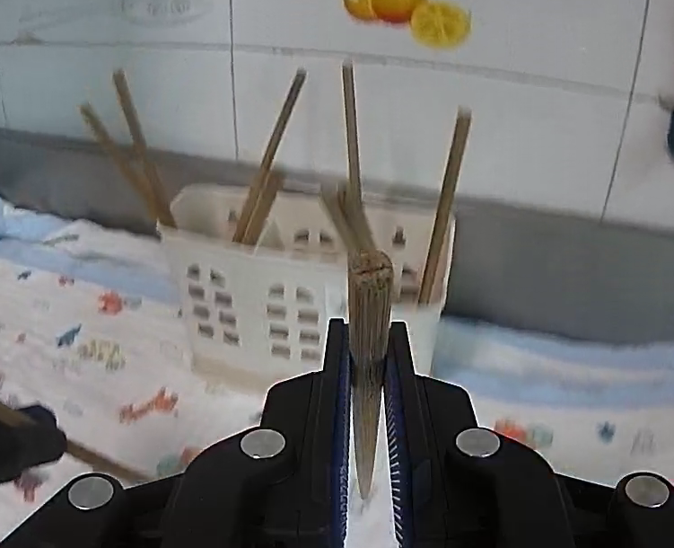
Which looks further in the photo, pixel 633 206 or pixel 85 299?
pixel 85 299

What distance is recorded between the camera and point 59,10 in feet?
1.52

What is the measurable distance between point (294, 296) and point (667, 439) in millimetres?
311

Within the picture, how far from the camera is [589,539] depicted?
6.8 cm

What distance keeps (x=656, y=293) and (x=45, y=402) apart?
523 millimetres

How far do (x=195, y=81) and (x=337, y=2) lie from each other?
155mm

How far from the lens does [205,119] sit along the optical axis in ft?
1.60

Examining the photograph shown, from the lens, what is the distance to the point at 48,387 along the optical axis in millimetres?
415

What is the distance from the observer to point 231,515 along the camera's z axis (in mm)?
69

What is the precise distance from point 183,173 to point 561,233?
0.34m

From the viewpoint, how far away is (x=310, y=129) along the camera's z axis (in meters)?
0.46

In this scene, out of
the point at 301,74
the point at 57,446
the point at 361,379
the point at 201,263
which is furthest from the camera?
the point at 301,74

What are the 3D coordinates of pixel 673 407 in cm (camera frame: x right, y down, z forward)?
(27.8, 12.1, 39.4)

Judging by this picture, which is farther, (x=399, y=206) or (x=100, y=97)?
(x=100, y=97)

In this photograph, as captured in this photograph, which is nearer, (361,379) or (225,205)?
(361,379)

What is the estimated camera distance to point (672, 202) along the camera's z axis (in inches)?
15.75

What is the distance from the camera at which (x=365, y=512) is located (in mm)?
345

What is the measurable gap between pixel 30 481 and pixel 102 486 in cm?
35.4

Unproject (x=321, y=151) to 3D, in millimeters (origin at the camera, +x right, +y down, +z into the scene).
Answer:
(-14, -106, 472)

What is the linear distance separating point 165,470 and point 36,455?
196mm

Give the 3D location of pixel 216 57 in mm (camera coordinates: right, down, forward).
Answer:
(-107, -186, 447)

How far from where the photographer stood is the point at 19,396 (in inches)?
15.88

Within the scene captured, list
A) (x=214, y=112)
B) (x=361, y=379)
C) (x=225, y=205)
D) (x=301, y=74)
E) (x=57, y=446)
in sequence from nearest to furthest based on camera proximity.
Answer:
(x=361, y=379) → (x=57, y=446) → (x=225, y=205) → (x=301, y=74) → (x=214, y=112)
